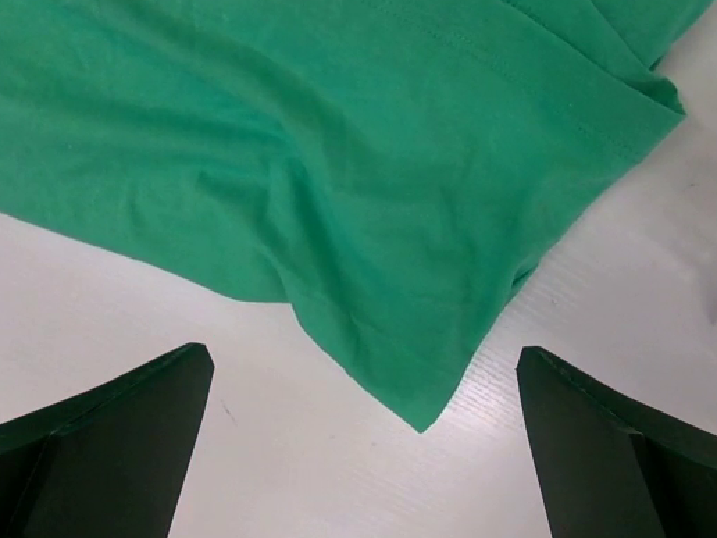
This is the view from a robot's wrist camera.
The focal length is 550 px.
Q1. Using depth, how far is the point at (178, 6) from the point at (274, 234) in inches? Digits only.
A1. 3.8

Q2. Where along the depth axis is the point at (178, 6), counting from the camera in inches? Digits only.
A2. 8.6

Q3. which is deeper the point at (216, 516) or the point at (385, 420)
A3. point at (216, 516)

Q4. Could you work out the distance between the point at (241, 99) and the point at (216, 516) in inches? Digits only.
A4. 9.7

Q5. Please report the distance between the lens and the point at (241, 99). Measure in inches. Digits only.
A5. 8.9

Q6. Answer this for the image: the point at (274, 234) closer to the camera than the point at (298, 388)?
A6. yes

